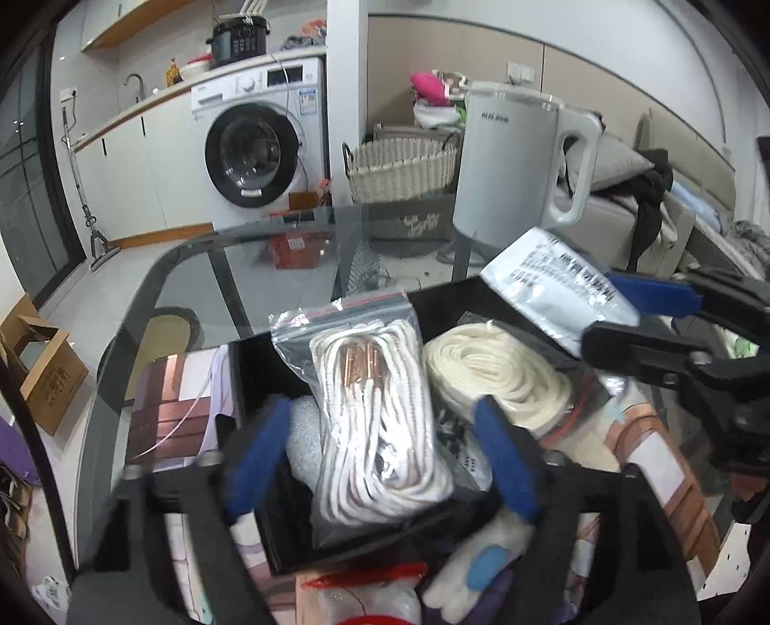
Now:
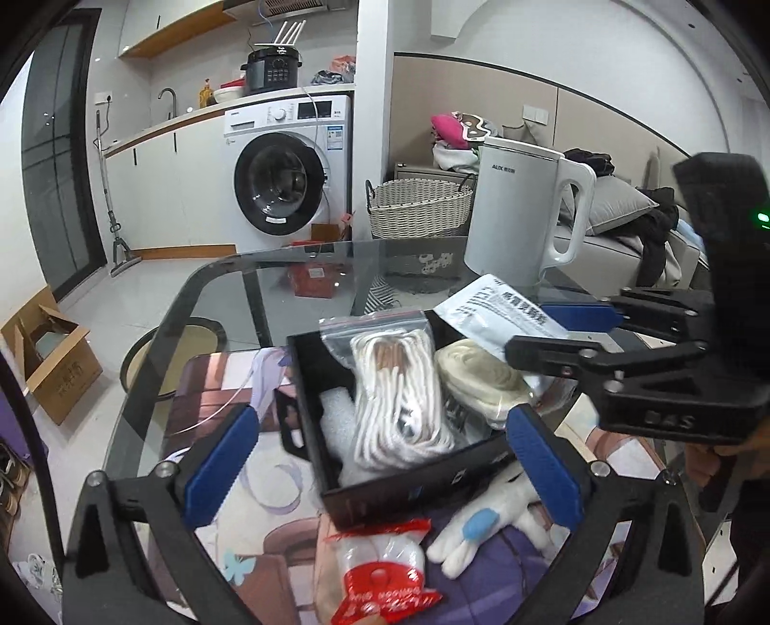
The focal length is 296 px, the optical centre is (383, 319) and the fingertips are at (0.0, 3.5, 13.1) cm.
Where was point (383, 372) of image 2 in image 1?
[353, 389]
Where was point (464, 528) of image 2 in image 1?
[467, 572]
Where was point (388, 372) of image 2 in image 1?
[359, 389]
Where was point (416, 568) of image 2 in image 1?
[409, 620]
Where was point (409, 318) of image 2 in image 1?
[387, 305]
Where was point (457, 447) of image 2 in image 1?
[457, 491]
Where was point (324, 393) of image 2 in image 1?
[291, 402]
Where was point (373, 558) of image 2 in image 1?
[359, 612]
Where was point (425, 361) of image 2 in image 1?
[409, 368]
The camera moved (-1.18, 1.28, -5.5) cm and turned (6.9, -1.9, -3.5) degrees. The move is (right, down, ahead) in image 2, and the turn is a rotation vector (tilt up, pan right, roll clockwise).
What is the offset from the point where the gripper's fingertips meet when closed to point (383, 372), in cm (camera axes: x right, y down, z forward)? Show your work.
Match in image 1: (353, 389)
Lens distortion: small
Without the rotation = (353, 389) rotated by (-6.9, 1.9, 3.5) degrees = (357, 426)
Disparity in y = 426 - 372 = 54 px
Pixels from centre = 426 - 319 = 107 px
Depth = (focal length * move down - pixels from centre * move ahead) / disparity = (296 * 1.28 - 107 * (-5.5)) / 54 = (378.88 - (-588.5)) / 54 = 967.38 / 54 = 17.9 cm
Right of the camera = (x - centre x) * depth / focal length = (383 - 383) * 17.9 / 296 = 0.0 cm
Down from the camera = (y - centre y) * depth / focal length = (372 - 319) * 17.9 / 296 = 3.2 cm
Offset = (right, down, depth) - fingertips = (0.0, 3.2, 17.9) - (0.0, 3.5, 13.1) = (0.0, -0.3, 4.8) cm
Would the fingertips close on that exact spot? no
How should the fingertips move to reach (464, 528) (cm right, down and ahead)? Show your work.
Match in image 1: (467, 572)
Lens distortion: too large to triangulate
Estimated depth: about 13.1 cm
Right of the camera: about 4.5 cm
Down from the camera: about 11.7 cm
Offset = (right, down, depth) - fingertips = (4.5, 11.7, 13.1) - (0.0, 3.5, 13.1) = (4.5, 8.2, 0.0) cm
Would the fingertips close on that exact spot? no
